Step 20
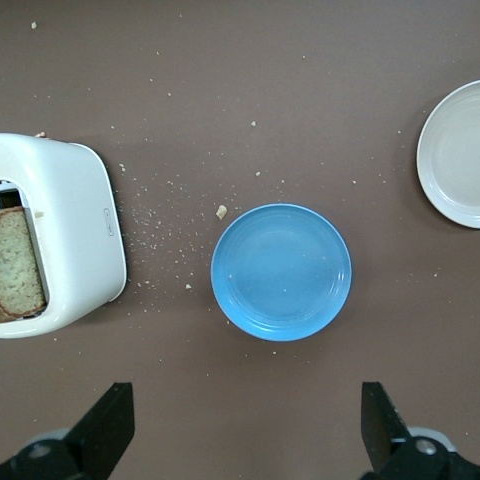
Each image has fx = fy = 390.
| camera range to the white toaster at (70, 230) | 0.430 m. |
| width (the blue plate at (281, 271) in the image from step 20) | 0.200 m. |
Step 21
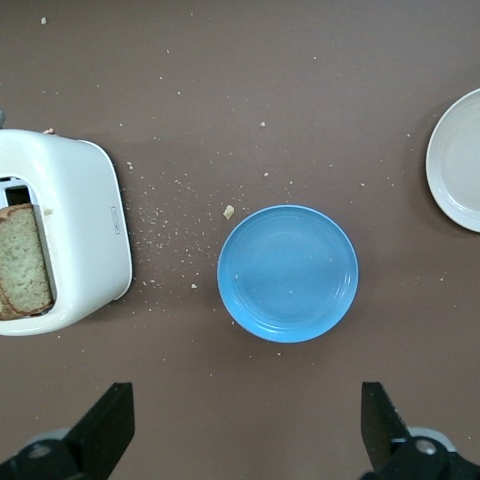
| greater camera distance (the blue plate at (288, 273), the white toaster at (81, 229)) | The blue plate. |
